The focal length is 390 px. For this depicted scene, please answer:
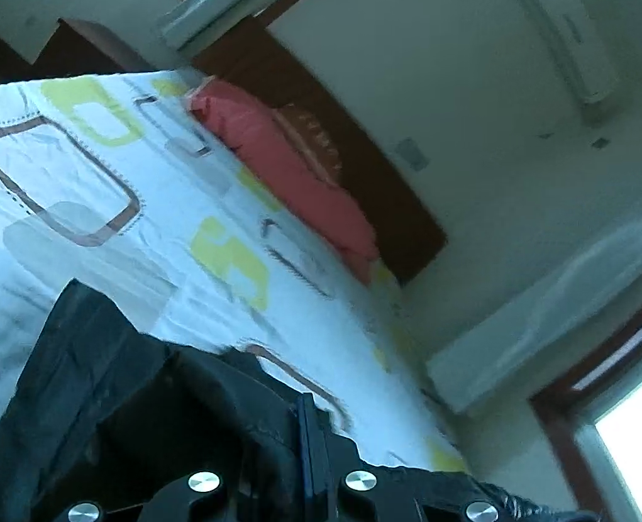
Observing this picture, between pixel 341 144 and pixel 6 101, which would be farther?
pixel 341 144

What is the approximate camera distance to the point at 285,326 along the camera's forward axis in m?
0.669

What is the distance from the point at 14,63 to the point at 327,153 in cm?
162.6

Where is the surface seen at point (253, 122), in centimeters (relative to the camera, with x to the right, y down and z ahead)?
(-21.0, -45.6, 119.9)

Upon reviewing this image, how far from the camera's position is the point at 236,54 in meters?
1.472

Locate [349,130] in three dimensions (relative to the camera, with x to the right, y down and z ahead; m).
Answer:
(0.135, -0.596, 1.695)

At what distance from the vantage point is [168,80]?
1.130 meters

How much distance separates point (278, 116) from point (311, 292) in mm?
712

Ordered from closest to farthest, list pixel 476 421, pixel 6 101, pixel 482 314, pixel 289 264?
pixel 6 101
pixel 289 264
pixel 476 421
pixel 482 314

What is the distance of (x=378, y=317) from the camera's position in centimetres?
126.5

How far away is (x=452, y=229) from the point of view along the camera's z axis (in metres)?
2.010

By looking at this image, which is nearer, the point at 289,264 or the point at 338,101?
the point at 289,264

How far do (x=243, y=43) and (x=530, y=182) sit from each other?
1534mm

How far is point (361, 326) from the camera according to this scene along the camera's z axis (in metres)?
1.036

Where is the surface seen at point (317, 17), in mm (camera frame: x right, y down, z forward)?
(12, -1105, 1503)

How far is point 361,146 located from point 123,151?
4.220ft

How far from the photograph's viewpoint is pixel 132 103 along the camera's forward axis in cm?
78.7

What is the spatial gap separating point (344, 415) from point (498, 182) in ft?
5.645

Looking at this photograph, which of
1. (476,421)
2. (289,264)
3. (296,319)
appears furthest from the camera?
(476,421)

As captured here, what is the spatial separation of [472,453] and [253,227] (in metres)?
0.932

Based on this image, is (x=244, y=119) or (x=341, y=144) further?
(x=341, y=144)

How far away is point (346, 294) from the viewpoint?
1.117m

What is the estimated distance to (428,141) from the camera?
1.807 metres
